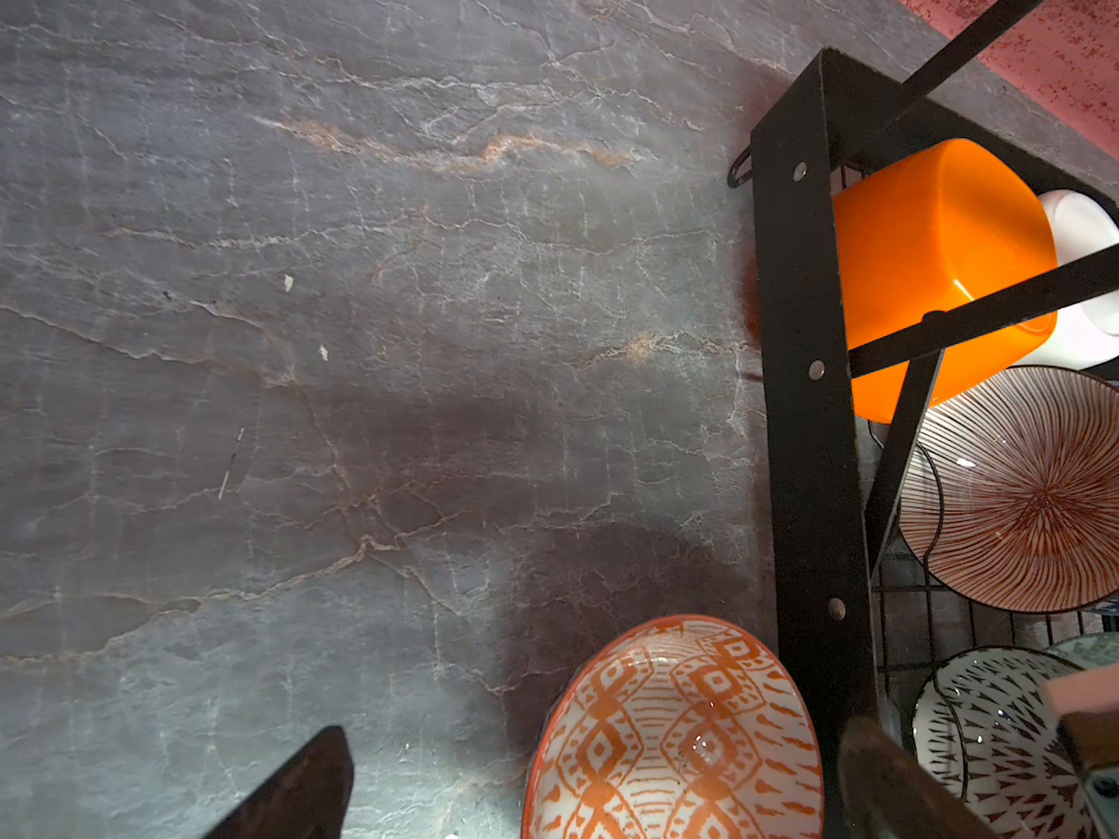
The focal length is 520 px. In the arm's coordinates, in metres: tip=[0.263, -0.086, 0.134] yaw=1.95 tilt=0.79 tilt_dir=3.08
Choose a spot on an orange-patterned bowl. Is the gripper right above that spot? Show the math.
Orange-patterned bowl: pixel (671, 825)
Spot straight below the gripper: (473, 661)
Offset right in the picture ≈ 0.080 m
Offset up in the picture ≈ -0.062 m
Picture right, in the arm's axes = (cos(yaw), sin(yaw)) = (cos(1.95), sin(1.95)) = (-0.370, 0.929)
Picture up, in the arm's axes = (-sin(yaw), cos(yaw)) = (-0.929, -0.370)
Move = offset right · picture right + offset up · picture up = 0.080 · (-0.370, 0.929) + (-0.062) · (-0.929, -0.370) = (0.028, 0.097) m
Goal = tip + move = (0.263, -0.086) + (0.028, 0.097) = (0.291, 0.011) m
Distance to move = √(0.028² + 0.097²) = 0.101 m
Lined up (within 0.02 m)? 0.101 ≥ 0.02, so no
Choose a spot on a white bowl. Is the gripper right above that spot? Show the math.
White bowl: pixel (1095, 332)
Spot straight below the gripper: (473, 661)
Offset right in the picture ≈ 0.329 m
Offset up in the picture ≈ 0.158 m
Picture right, in the arm's axes = (cos(yaw), sin(yaw)) = (cos(1.95), sin(1.95)) = (-0.370, 0.929)
Picture up, in the arm's axes = (-sin(yaw), cos(yaw)) = (-0.929, -0.370)
Move = offset right · picture right + offset up · picture up = 0.329 · (-0.370, 0.929) + 0.158 · (-0.929, -0.370) = (-0.269, 0.247) m
Goal = tip + move = (0.263, -0.086) + (-0.269, 0.247) = (-0.006, 0.161) m
Distance to move = √((-0.269)² + 0.247²) = 0.365 m
Lined up (within 0.02 m)? 0.365 ≥ 0.02, so no
